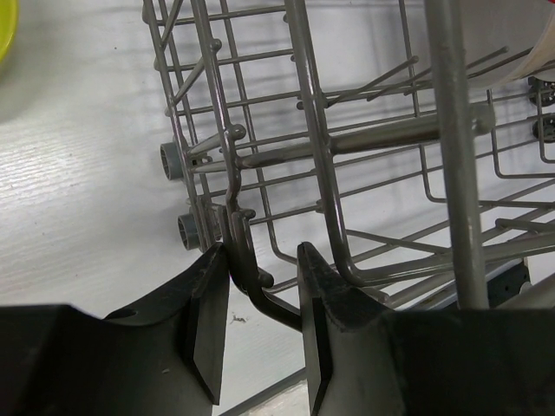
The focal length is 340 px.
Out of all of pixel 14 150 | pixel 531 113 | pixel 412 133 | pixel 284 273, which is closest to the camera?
pixel 412 133

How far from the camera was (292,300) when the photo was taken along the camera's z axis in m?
0.30

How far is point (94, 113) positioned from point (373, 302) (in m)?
0.23

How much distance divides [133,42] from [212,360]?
0.23 metres

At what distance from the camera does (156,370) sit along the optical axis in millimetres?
60

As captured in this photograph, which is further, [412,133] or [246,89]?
[246,89]

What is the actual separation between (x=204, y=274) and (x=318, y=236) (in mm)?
219

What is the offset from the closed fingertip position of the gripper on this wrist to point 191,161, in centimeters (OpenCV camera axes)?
(-5.2, -5.0, 7.3)

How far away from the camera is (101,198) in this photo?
23.9 cm

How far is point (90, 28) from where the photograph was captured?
0.23 m

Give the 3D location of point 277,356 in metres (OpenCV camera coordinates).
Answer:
(-0.002, 0.129, 0.303)

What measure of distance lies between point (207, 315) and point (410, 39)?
0.35 metres

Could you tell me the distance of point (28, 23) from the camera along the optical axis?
21.5 centimetres

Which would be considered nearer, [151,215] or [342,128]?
[151,215]

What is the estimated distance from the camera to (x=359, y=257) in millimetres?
331

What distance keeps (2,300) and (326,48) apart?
311 millimetres

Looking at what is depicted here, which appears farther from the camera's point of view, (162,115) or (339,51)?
(339,51)

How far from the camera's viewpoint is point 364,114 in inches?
12.68

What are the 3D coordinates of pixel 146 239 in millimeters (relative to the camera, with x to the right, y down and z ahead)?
(-100, 20, 252)

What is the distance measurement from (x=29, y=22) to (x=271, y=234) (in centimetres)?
22.1

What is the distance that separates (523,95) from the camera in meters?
0.40

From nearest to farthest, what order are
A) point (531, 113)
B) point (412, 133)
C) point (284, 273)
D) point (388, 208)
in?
1. point (412, 133)
2. point (284, 273)
3. point (388, 208)
4. point (531, 113)

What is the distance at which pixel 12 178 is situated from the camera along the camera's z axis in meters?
0.22

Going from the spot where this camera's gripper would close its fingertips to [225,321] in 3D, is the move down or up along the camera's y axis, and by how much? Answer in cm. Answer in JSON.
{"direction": "down", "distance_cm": 2.5}

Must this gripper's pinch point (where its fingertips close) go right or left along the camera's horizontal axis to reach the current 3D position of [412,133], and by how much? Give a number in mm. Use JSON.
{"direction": "right", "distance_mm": 39}

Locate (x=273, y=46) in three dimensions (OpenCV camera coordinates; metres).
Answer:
(-0.005, -0.137, 0.277)

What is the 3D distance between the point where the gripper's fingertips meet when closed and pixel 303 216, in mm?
161
